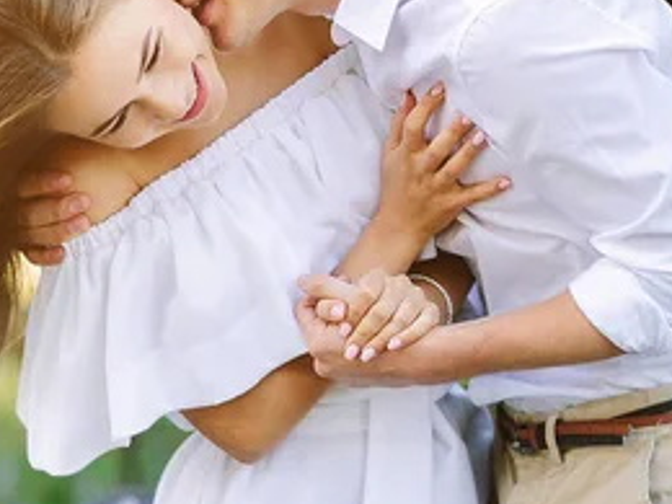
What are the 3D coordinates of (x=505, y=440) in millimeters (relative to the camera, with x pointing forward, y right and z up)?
(2495, 224, -251)

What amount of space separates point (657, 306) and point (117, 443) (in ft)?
2.41

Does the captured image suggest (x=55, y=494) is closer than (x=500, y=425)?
No

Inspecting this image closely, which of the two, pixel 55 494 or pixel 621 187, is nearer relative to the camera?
pixel 621 187

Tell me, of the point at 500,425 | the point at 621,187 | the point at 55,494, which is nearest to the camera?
the point at 621,187

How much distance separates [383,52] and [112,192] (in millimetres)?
410

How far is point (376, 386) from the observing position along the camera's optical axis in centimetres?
236

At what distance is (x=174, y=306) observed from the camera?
2.35 m

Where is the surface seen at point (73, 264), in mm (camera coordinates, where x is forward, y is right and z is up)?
(2402, -343, -17)

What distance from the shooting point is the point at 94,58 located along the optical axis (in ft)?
7.36

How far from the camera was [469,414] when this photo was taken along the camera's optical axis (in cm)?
266

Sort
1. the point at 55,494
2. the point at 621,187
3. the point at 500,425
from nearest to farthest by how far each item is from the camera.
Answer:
the point at 621,187 → the point at 500,425 → the point at 55,494

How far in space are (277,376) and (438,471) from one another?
26cm

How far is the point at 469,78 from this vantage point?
83.4 inches

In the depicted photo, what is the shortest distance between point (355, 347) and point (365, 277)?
0.09 m

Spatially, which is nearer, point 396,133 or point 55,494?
point 396,133

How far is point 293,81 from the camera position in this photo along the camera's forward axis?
244 cm

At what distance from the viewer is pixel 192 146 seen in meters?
2.39

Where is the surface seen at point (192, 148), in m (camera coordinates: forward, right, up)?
(2.39, -0.19, 0.13)

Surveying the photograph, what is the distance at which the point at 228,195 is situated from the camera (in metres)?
2.37

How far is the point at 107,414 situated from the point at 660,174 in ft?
2.70

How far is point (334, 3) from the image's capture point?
2345 mm

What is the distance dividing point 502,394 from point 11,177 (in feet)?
2.28
